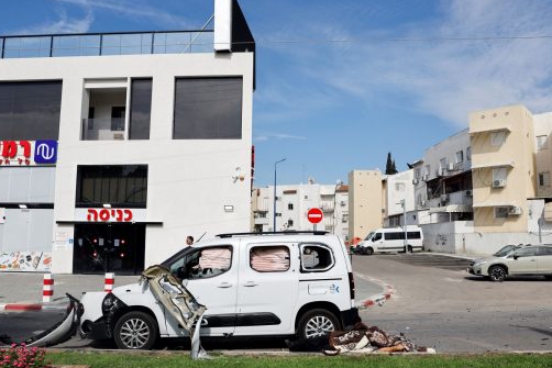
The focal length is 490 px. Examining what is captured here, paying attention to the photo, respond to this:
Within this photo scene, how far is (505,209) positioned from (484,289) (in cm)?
2976

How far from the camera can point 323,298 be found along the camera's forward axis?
26.1 ft

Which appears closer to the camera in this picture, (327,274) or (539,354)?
(539,354)

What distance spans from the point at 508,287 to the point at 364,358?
48.5 feet

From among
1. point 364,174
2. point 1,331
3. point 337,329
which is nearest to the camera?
point 337,329

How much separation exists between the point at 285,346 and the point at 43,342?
3.87 meters

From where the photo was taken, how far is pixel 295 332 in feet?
26.0

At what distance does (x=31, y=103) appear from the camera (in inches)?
1014

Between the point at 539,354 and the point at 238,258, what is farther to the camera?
the point at 238,258

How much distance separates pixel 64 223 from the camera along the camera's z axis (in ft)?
79.9

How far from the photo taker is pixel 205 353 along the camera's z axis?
6.86 meters

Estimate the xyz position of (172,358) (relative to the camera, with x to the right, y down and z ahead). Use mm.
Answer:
(-1439, 2420, 6693)

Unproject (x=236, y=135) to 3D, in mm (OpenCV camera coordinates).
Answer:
(-1963, -2420, 24628)

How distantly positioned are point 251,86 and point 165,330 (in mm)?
18562

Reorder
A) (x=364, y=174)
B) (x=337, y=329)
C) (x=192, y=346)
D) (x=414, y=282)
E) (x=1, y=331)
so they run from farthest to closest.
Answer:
(x=364, y=174) → (x=414, y=282) → (x=1, y=331) → (x=337, y=329) → (x=192, y=346)

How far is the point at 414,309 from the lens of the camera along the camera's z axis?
13579 millimetres

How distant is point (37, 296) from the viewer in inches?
629

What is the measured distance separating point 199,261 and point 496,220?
4261cm

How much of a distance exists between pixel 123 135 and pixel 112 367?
21.3 meters

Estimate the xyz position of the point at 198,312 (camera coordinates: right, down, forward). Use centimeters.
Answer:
(-116, 192, 724)

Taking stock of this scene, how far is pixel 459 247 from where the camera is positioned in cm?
4434

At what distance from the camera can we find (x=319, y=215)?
19095 mm

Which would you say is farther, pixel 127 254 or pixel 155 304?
pixel 127 254
